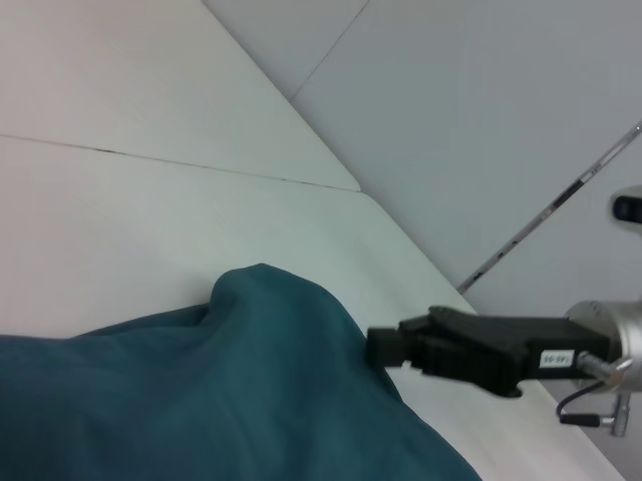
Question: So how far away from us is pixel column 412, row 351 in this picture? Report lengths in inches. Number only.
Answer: 16.7

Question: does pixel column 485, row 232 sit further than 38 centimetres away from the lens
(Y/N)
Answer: Y

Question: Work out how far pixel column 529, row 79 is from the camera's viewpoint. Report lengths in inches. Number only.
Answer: 30.2

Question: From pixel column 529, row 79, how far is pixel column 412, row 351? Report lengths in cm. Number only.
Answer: 48.6

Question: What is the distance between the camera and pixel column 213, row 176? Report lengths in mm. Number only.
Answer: 547

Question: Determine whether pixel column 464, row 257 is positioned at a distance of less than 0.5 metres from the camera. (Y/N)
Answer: N

